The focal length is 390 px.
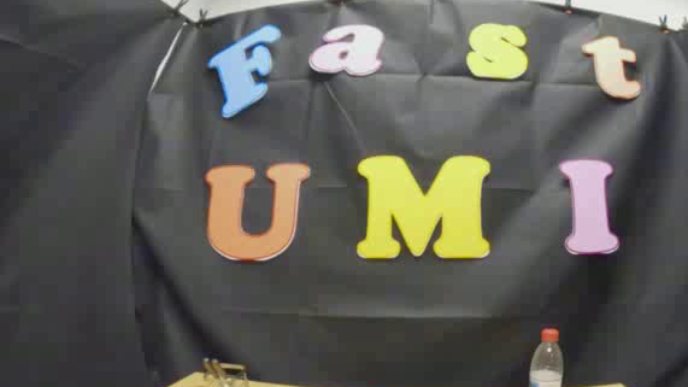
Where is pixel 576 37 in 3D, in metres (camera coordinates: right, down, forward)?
(0.695, -0.646, 1.035)

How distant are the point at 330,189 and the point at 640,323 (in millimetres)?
1006

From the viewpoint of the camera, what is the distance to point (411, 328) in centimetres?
95.7

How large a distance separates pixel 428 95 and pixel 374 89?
163 mm

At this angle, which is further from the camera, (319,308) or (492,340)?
(319,308)

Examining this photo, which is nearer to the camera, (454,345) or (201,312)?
(454,345)

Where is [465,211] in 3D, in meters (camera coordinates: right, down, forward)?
(0.327, 0.053, 1.012)

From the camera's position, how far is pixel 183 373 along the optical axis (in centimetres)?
101.6

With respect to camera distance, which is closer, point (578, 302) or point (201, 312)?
point (578, 302)

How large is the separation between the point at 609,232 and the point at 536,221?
0.218 m

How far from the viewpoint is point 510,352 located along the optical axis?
884 mm

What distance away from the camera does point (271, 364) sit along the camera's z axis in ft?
3.271

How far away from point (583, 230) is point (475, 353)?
0.497 metres

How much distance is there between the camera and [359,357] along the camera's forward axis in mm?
965

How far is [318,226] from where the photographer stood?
108.1cm

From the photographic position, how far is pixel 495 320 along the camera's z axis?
35.97 inches

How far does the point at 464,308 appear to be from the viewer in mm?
943

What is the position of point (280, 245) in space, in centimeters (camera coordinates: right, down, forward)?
(-18.4, 15.7, 108.2)

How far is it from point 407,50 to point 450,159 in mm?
447

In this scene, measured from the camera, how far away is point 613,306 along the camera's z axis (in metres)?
0.846

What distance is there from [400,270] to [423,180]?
0.948 ft
